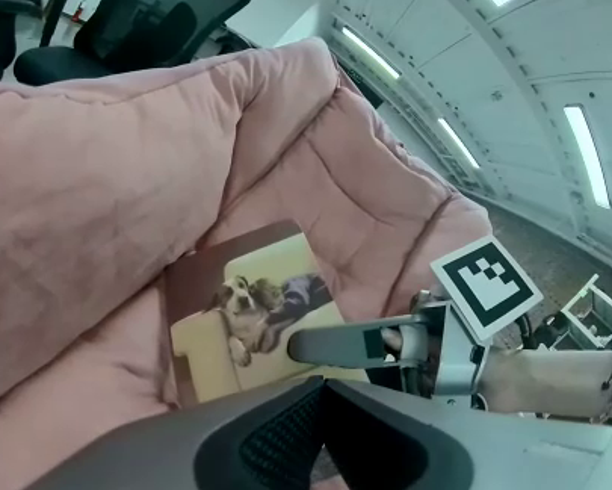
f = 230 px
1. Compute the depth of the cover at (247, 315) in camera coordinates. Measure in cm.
around 19.0 centimeters
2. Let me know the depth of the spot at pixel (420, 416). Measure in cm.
around 6.0 centimeters
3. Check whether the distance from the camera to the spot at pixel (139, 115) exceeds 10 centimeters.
yes
